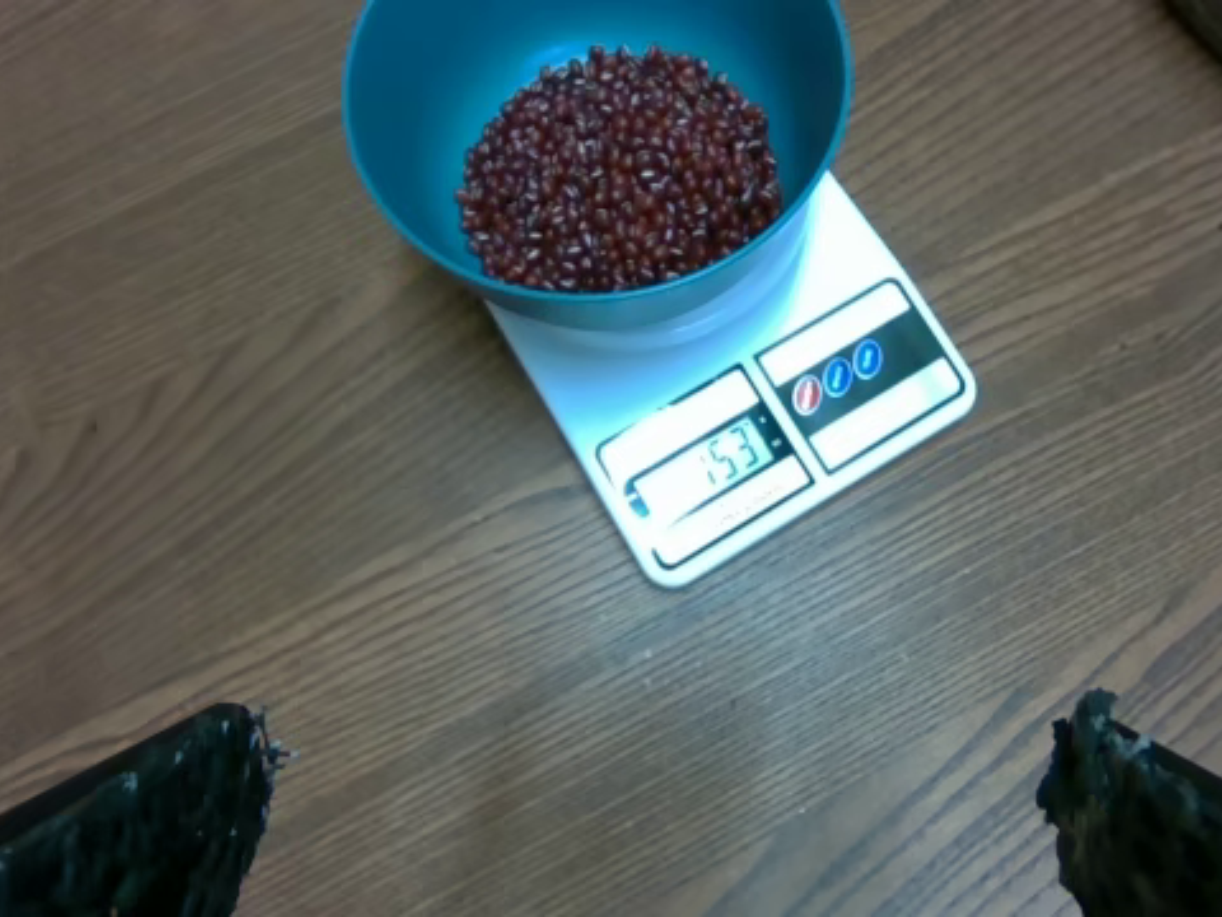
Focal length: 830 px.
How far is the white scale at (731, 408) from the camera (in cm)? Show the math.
Physical size ≈ 15.1 cm
Edge pixels: (576, 453), (897, 264)
Apparent size = sqrt((897 - 576)^2 + (453 - 264)^2) = 373 px
Depth = focal length * physical size / apparent size = 830 * 15.1 / 373 = 33.6 cm
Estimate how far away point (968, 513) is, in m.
0.33
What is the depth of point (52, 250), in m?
0.38
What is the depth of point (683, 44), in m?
0.34
